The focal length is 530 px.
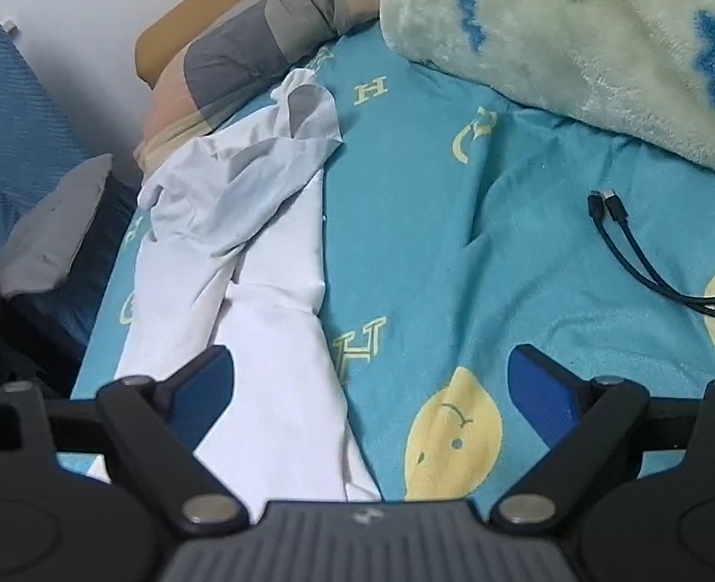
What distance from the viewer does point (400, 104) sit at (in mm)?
521

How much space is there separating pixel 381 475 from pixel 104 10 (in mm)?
1265

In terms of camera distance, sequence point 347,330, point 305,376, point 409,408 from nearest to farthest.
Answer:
point 409,408, point 305,376, point 347,330

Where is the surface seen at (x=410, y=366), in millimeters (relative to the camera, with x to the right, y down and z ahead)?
(29, 42, 298)

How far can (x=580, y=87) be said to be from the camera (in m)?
0.328

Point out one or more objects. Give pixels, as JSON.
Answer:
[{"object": "black cable", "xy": [646, 268]}]

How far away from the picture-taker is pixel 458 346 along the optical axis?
11.44 inches

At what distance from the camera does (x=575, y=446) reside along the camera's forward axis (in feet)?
0.238

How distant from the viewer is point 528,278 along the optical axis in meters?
0.306

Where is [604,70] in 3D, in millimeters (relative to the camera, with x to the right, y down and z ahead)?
(156, -135, 294)

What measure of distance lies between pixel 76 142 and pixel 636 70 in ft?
3.806

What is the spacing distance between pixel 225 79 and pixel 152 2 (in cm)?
53.7

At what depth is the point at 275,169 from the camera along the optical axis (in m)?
0.517

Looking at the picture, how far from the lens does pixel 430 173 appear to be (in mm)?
423

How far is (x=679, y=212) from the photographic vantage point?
0.923ft

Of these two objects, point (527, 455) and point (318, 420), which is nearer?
point (527, 455)

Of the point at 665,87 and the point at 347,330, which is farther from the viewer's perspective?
the point at 347,330

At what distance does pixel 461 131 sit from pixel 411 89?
0.397ft
